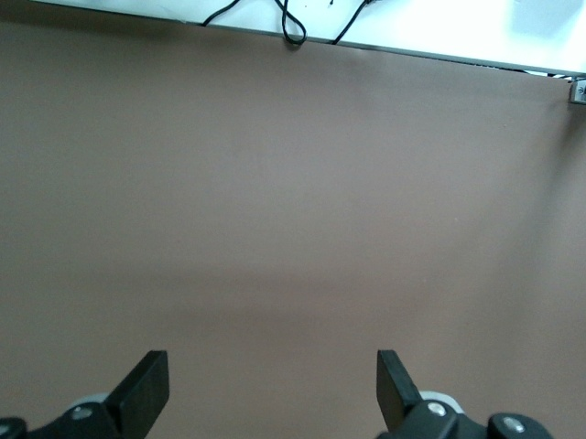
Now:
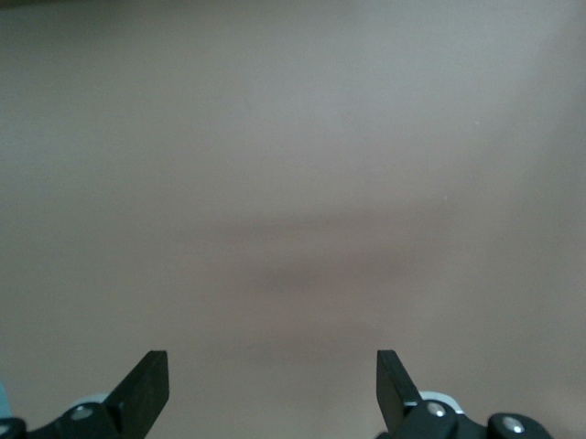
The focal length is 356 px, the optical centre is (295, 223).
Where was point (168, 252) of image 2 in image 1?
[144, 298]
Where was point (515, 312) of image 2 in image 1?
[471, 395]
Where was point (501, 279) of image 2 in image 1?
[462, 362]
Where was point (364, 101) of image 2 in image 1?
[365, 184]
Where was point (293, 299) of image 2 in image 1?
[268, 364]
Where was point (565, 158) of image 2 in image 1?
[519, 261]
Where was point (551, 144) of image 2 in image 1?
[510, 247]
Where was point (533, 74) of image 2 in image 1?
[500, 189]
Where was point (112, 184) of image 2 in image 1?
[97, 216]
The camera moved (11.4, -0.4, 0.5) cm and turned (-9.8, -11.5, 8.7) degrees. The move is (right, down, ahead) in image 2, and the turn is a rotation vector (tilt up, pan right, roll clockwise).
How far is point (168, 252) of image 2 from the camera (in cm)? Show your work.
In image 1: (144, 298)
Lens distortion: small
Corrected for the turn = (144, 298) rotated by (9.8, 11.5, -8.7) degrees = (232, 248)
Shift in x = 232 − 168 = 64 px
Pixels from centre = 232 − 295 = -63 px
Depth = (focal length × move right − pixels from centre × move ahead) ÷ shift = (356 × 11.4 − (-63) × 0.5) ÷ 64 = (4058.4 − (-31.5)) ÷ 64 = 4089.9 ÷ 64 = 63.9 cm
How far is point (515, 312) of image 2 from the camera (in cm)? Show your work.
In image 1: (471, 395)
Lens distortion: small
Corrected for the turn = (471, 395) rotated by (9.8, 11.5, -8.7) degrees = (578, 307)
Shift in x = 578 − 515 = 63 px
Pixels from centre = 578 − 295 = 283 px
Depth = (focal length × move right − pixels from centre × move ahead) ÷ shift = (356 × 11.4 − 283 × 0.5) ÷ 63 = (4058.4 − 141.5) ÷ 63 = 3916.9 ÷ 63 = 62.2 cm
